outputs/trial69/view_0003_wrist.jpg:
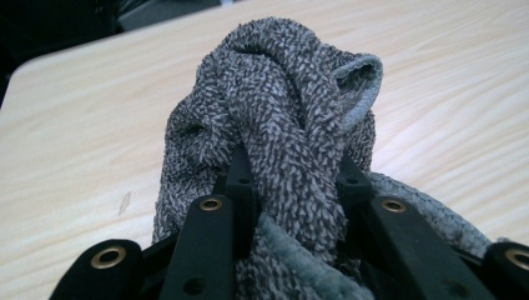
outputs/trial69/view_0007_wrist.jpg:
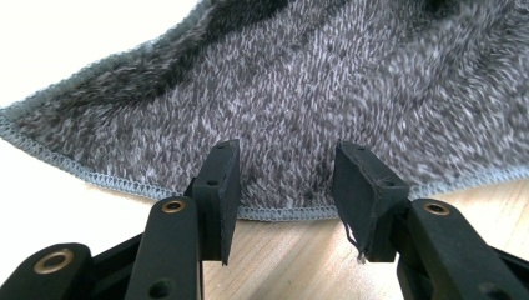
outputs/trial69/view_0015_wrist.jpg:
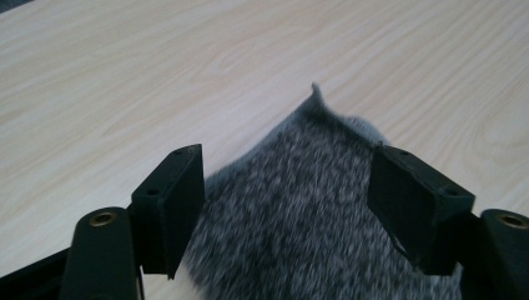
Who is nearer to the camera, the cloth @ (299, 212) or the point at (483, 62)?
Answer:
The cloth @ (299, 212)
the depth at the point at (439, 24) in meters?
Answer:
0.247 m
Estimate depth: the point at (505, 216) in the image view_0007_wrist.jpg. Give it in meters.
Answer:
0.112 m
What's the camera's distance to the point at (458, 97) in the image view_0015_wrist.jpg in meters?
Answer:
0.209 m
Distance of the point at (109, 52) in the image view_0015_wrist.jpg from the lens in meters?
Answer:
0.222 m
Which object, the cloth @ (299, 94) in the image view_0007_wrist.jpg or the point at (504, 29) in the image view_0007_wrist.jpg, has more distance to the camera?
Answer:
The point at (504, 29) in the image view_0007_wrist.jpg
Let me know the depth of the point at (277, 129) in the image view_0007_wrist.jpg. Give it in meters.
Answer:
0.110 m
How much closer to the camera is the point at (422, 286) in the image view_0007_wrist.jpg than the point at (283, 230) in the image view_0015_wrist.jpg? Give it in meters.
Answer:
0.101 m
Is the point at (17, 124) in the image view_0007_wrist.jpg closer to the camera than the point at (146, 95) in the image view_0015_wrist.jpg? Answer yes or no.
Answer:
Yes
